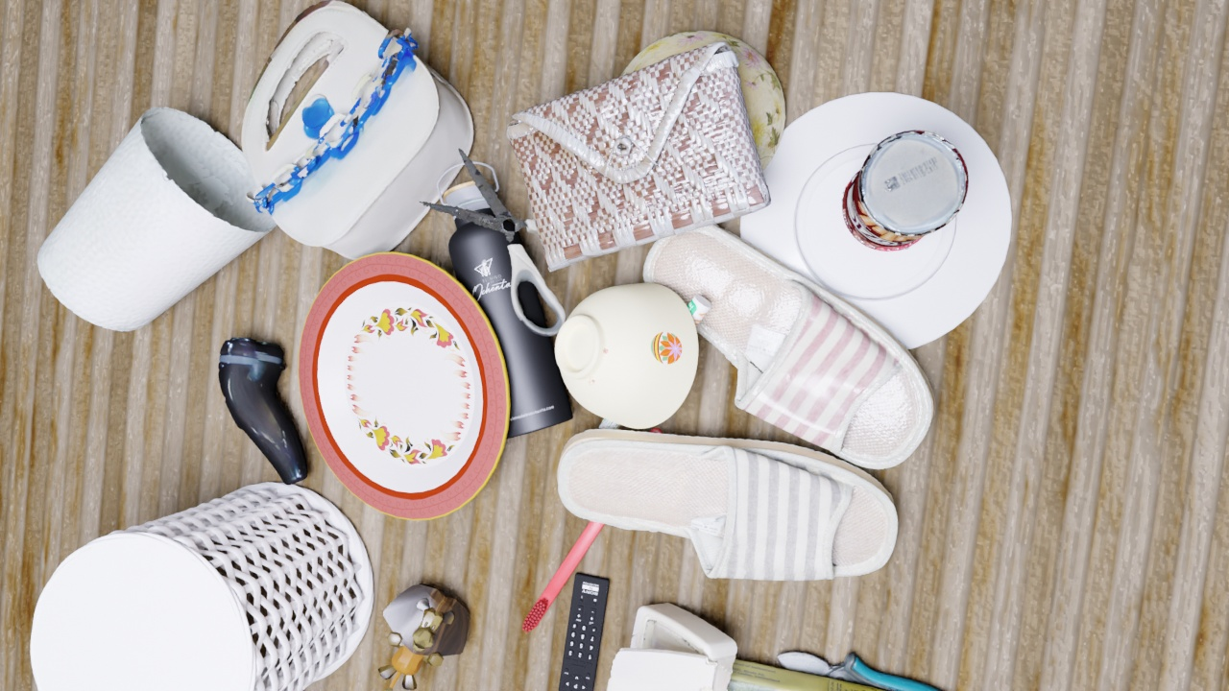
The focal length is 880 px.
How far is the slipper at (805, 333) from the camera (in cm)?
69.2
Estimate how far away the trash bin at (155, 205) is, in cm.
76.1
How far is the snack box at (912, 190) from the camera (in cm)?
62.7
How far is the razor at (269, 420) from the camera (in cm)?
78.9
